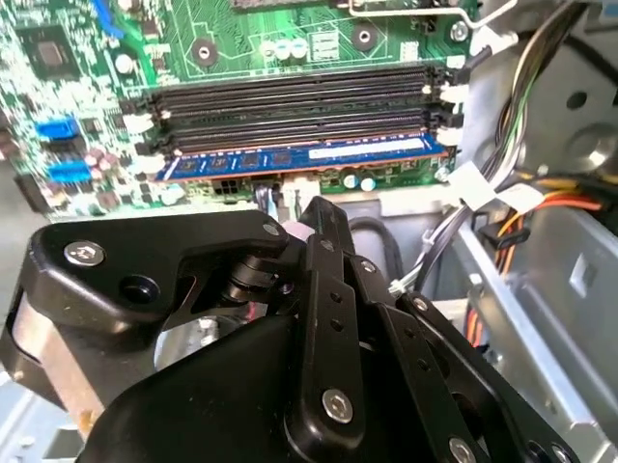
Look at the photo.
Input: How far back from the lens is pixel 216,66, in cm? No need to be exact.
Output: 18
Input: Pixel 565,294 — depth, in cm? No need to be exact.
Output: 20
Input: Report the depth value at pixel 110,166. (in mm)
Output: 208
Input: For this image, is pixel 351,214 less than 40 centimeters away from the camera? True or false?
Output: True
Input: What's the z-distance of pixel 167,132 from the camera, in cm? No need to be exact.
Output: 19
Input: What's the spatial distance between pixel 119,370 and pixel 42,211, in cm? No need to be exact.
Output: 20
